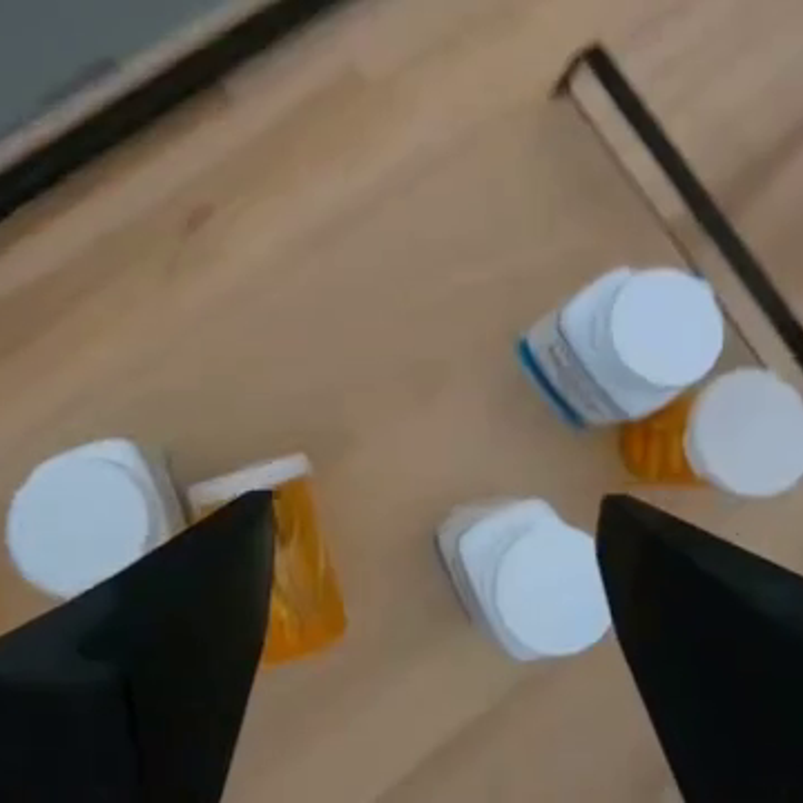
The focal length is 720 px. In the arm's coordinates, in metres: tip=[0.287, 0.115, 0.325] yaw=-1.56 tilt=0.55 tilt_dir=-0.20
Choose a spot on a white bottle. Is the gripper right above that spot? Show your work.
White bottle: at (520, 560)
Spot straight below the gripper: (351, 540)
Error right in the picture ≈ 0.044 m
Error up in the picture ≈ -0.006 m
Picture right, in the arm's axes = (cos(yaw), sin(yaw)) = (cos(-1.56), sin(-1.56)) = (0.011, -1.000)
Picture up, in the arm's axes = (-sin(yaw), cos(yaw)) = (1.000, 0.011)
Move = error right × picture right + error up × picture up = 0.044 × (0.011, -1.000) + (-0.006) × (1.000, 0.011) = (-0.006, -0.044) m
Goal = tip + move = (0.287, 0.115) + (-0.006, -0.044) = (0.281, 0.071) m
Distance to move = √((-0.006)² + (-0.044)²) = 0.044 m
Lined up (within 0.02 m)? 0.044 ≥ 0.02, so no
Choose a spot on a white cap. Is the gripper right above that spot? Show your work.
White cap: at (748, 424)
Spot straight below the gripper: (351, 540)
Error right in the picture ≈ 0.129 m
Error up in the picture ≈ 0.039 m
Picture right, in the arm's axes = (cos(yaw), sin(yaw)) = (cos(-1.56), sin(-1.56)) = (0.011, -1.000)
Picture up, in the arm's axes = (-sin(yaw), cos(yaw)) = (1.000, 0.011)
Move = error right × picture right + error up × picture up = 0.129 × (0.011, -1.000) + 0.039 × (1.000, 0.011) = (0.040, -0.129) m
Goal = tip + move = (0.287, 0.115) + (0.040, -0.129) = (0.327, -0.014) m
Distance to move = √(0.040² + (-0.129)²) = 0.135 m
Lined up (within 0.02 m)? 0.135 ≥ 0.02, so no
